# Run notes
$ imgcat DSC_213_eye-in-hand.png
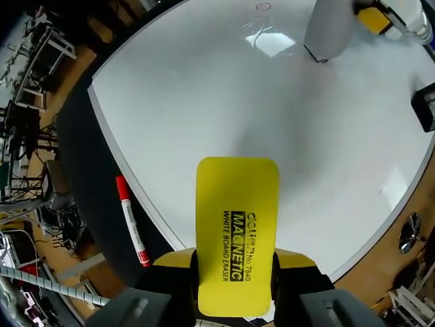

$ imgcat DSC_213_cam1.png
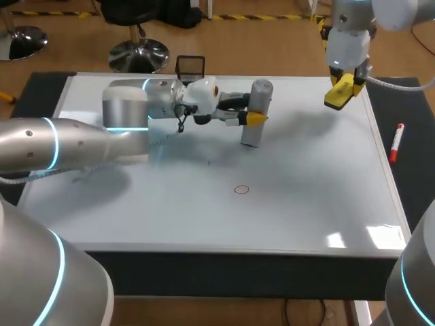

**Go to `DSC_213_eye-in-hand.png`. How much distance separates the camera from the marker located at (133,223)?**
Depth: 226 millimeters.

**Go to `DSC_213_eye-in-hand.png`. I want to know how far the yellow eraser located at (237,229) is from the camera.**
I'd estimate 85 millimeters.

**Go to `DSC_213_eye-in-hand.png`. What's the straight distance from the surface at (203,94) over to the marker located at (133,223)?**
~211 millimeters

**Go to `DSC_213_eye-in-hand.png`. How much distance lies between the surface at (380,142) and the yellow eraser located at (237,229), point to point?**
Just about 249 millimeters.

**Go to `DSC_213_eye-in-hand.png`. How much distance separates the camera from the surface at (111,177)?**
Approximately 246 millimeters.

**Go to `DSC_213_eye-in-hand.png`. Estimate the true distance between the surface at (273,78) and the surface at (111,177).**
Best guess: 287 millimeters.

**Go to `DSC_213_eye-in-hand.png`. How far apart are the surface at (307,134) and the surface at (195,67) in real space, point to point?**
~183 millimeters

